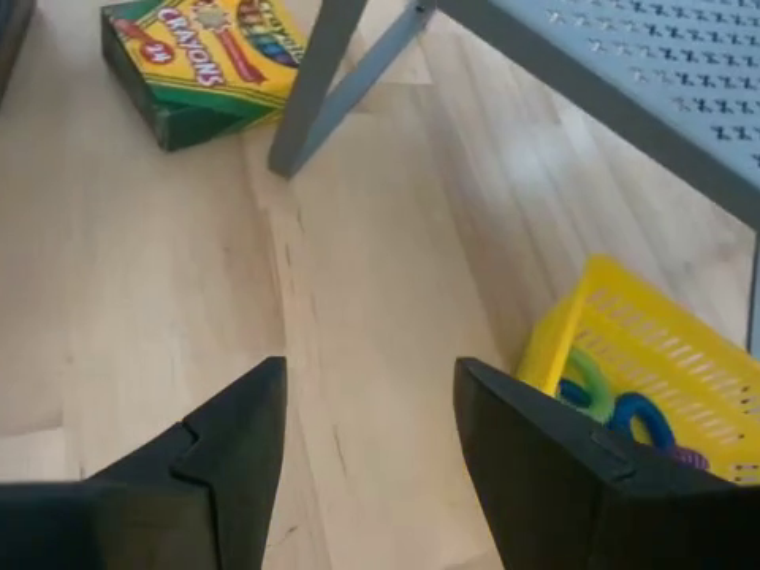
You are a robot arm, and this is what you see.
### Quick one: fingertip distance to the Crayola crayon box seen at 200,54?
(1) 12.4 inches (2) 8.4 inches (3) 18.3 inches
2

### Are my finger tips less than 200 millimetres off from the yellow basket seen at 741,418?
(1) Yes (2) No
2

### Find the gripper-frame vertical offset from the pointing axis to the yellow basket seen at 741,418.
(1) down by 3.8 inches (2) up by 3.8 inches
1

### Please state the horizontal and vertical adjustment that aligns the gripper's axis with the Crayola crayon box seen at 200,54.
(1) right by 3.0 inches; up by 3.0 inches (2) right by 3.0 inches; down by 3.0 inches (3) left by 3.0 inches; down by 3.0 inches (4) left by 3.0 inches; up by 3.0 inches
4

